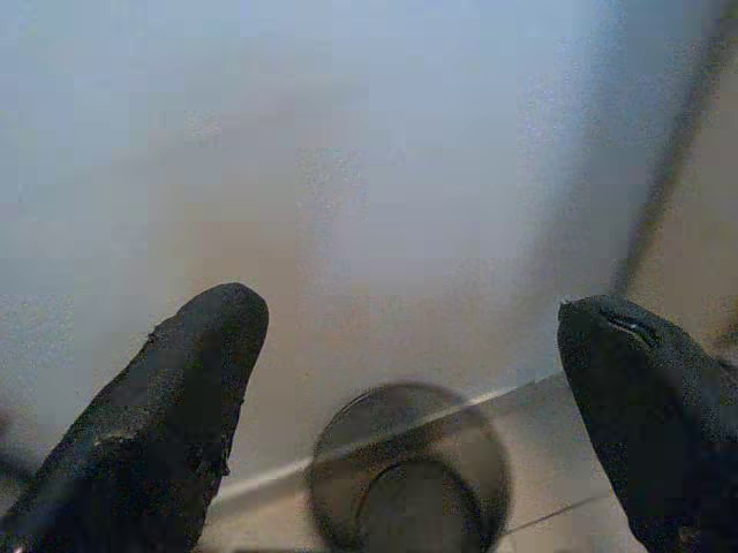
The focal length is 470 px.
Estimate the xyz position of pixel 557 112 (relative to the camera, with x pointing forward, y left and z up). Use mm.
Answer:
(433, -169, 151)

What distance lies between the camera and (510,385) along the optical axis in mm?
824

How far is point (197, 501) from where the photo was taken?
0.236 ft

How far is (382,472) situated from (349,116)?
671 millimetres

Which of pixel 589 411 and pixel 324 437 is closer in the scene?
pixel 589 411

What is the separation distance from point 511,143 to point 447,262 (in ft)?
0.47

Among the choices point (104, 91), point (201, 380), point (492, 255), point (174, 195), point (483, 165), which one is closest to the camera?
point (201, 380)

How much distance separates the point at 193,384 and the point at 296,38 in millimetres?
295

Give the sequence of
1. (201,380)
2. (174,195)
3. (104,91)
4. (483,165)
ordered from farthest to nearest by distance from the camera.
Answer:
(483,165) > (174,195) > (104,91) > (201,380)

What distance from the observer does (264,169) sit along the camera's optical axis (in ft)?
1.20

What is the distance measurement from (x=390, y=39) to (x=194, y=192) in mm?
182

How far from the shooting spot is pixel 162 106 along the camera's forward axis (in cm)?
30.5

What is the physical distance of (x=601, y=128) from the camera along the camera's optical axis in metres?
0.46

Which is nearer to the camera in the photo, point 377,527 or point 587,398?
point 587,398

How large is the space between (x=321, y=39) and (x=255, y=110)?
0.07 meters

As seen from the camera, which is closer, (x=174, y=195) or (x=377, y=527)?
(x=174, y=195)

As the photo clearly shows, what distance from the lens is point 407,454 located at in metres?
0.83

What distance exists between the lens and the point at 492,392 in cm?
82.4

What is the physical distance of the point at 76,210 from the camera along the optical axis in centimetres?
33.2

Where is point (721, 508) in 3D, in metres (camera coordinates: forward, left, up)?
(0.060, -0.044, -0.030)

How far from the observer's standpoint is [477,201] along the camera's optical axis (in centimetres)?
47.4

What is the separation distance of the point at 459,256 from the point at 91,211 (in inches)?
13.81

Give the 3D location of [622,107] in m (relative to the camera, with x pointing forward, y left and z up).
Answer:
(0.452, -0.239, 0.162)
